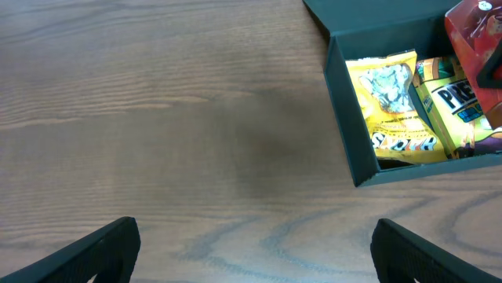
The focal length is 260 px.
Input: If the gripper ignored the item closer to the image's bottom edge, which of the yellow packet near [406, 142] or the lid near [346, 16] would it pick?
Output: the lid
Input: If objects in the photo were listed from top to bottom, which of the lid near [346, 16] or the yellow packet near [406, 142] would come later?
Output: the yellow packet
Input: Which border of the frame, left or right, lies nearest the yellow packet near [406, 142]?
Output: right
